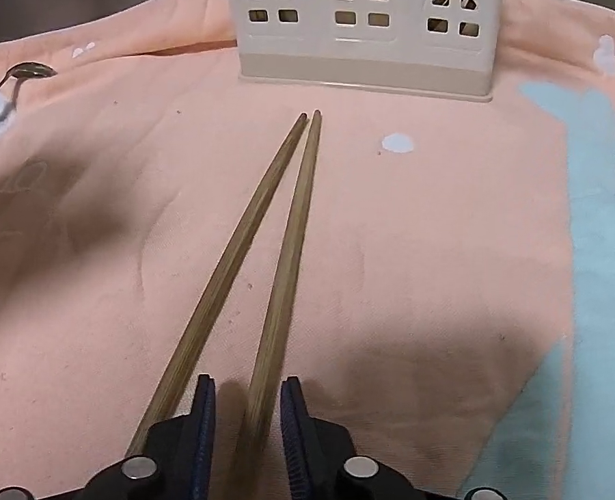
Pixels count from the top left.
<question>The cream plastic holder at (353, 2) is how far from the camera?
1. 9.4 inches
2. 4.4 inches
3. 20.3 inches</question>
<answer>1. 9.4 inches</answer>
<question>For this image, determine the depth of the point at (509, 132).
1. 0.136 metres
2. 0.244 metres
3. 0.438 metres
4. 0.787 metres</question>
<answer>2. 0.244 metres</answer>
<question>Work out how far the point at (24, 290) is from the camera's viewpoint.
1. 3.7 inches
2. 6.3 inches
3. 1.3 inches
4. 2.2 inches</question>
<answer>2. 6.3 inches</answer>
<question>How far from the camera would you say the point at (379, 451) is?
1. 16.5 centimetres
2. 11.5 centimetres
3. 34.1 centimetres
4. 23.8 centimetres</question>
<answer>2. 11.5 centimetres</answer>
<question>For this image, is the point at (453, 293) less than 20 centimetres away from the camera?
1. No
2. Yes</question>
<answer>2. Yes</answer>
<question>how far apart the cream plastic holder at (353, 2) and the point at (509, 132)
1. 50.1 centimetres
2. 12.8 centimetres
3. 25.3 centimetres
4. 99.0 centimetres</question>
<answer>2. 12.8 centimetres</answer>
